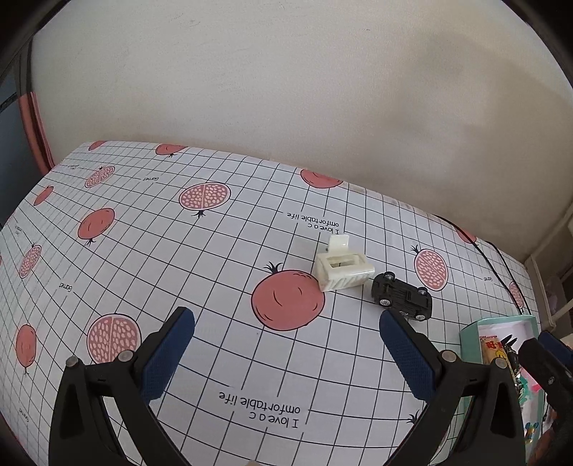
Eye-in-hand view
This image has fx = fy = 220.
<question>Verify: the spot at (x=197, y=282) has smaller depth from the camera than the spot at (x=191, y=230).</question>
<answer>yes</answer>
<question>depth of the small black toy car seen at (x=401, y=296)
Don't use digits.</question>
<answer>nineteen centimetres</answer>
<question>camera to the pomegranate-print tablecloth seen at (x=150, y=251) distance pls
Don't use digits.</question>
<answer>twenty-two centimetres</answer>
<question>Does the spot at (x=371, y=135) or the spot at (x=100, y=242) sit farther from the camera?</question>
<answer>the spot at (x=371, y=135)</answer>
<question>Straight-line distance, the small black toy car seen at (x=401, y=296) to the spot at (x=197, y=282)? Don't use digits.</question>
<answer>twenty centimetres</answer>
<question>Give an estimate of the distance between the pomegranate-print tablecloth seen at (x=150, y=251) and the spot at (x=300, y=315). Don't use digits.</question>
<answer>eighteen centimetres</answer>
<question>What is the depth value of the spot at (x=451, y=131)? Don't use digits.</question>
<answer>twenty-six centimetres</answer>
